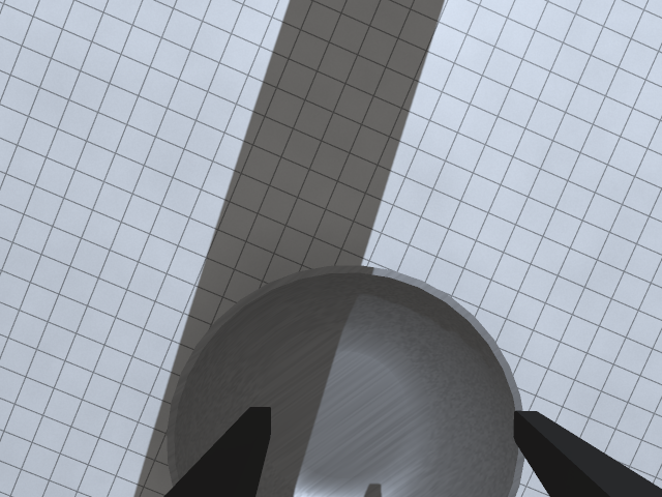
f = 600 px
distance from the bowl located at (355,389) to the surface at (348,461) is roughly 34mm
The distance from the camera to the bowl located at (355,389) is 276mm.
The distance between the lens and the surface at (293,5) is 268mm.
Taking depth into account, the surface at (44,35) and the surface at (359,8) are 140mm apart.
